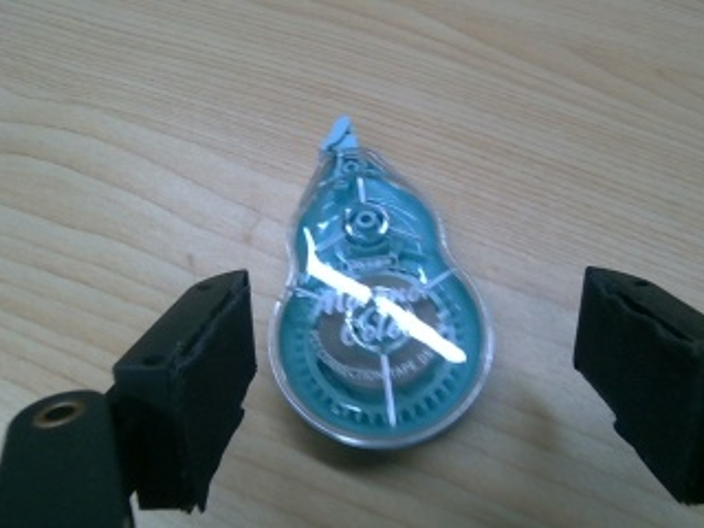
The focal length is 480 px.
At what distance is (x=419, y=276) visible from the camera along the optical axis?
0.115 m

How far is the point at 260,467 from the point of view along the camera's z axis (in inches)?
4.39

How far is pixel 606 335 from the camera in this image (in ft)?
0.269

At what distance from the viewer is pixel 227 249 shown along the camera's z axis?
0.141 metres

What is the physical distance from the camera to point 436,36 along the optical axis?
0.597ft

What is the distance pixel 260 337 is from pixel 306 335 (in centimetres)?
2.0

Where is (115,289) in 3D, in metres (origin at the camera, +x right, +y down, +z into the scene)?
(-0.066, 0.007, 0.137)

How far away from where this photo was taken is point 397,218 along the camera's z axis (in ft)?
0.411

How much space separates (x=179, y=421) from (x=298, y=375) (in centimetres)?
4.7

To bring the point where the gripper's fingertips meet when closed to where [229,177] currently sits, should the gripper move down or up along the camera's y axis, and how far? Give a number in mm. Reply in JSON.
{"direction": "up", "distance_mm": 34}

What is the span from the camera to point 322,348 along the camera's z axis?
0.110 meters

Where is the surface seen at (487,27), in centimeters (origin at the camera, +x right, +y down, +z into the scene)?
(5.3, -9.2, 18.3)

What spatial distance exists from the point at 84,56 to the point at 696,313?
0.214 metres

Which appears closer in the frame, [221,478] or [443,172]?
[221,478]

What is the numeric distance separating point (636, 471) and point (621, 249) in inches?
2.34

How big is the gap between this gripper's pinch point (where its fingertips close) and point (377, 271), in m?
0.010

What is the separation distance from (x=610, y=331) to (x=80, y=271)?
5.39 inches

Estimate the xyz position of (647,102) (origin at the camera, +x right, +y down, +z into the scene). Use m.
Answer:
(0.102, -0.056, 0.159)

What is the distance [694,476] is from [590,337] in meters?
0.028

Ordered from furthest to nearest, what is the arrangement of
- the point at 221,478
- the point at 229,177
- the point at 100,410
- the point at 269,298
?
1. the point at 229,177
2. the point at 269,298
3. the point at 221,478
4. the point at 100,410

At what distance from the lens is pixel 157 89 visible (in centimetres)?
17.7

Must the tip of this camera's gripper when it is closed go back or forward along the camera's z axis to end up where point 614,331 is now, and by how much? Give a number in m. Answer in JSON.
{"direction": "back", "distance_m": 0.032}

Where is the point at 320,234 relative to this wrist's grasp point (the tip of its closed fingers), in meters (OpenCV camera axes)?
(-0.022, -0.014, 0.012)

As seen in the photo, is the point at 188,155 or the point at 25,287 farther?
the point at 188,155

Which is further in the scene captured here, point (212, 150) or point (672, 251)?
point (212, 150)

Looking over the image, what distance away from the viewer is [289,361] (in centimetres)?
11.3

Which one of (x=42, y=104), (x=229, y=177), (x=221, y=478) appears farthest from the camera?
(x=42, y=104)
